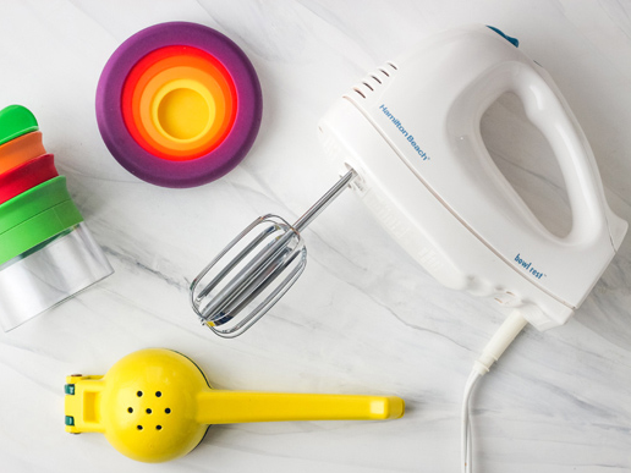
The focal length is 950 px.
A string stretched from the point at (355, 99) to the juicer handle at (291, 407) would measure 20cm.
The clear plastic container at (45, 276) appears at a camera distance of 62cm.
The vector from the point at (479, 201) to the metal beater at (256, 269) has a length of 14cm.
